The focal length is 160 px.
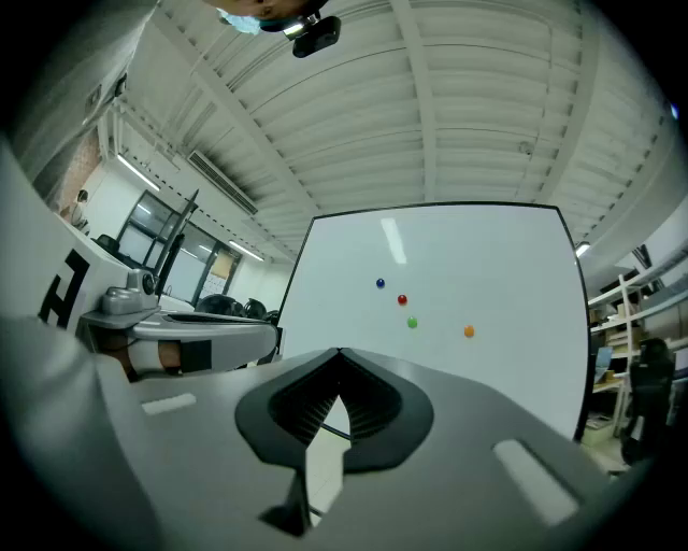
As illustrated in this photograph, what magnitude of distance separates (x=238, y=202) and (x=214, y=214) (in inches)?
21.08

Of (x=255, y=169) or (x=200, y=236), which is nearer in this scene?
(x=255, y=169)

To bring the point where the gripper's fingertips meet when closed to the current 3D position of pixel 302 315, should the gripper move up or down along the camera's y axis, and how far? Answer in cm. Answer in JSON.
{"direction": "down", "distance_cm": 12.6}

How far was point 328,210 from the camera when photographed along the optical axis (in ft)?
7.92

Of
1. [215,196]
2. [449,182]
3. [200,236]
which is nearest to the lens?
[449,182]

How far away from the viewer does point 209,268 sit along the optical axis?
3.46 metres

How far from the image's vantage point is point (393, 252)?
56.4cm

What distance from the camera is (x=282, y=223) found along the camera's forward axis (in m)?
2.85

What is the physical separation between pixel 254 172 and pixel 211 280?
3.15m

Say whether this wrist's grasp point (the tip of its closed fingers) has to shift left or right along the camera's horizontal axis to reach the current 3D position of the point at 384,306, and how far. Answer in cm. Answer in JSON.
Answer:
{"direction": "right", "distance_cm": 14.8}

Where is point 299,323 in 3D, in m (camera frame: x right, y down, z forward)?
(-0.165, 0.209, 0.624)

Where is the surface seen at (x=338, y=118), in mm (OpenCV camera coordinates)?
(-23, -1401, 1178)

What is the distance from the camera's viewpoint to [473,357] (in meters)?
0.34

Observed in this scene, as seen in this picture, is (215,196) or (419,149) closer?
(419,149)

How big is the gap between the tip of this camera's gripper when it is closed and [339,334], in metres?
0.46

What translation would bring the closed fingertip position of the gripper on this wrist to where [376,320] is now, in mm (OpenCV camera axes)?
(122, 104, 396)

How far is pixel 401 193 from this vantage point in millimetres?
1890

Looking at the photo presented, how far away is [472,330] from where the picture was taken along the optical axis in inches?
14.35

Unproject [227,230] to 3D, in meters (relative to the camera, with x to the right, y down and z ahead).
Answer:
(-2.266, -0.806, 2.837)

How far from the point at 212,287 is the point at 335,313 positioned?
4.46 metres

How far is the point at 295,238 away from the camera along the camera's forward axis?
3294 mm

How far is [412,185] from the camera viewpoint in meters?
1.75

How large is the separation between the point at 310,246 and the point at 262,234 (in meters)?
2.79

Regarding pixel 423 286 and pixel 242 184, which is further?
pixel 242 184

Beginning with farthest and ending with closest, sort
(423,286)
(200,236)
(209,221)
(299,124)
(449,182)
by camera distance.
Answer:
(200,236), (209,221), (449,182), (299,124), (423,286)

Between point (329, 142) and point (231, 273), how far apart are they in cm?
408.0

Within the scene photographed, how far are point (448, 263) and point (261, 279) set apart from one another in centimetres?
448.5
